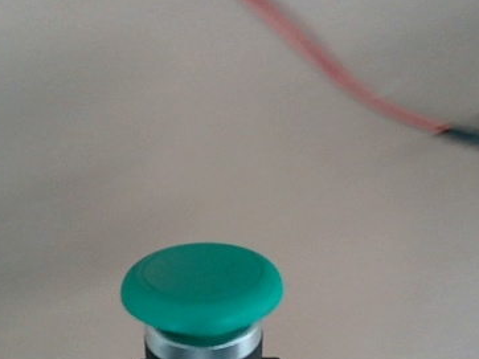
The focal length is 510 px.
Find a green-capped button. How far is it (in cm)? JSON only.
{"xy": [193, 290], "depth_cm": 12.2}
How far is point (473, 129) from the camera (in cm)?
35.1
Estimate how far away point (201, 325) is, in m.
0.11
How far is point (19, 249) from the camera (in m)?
0.34
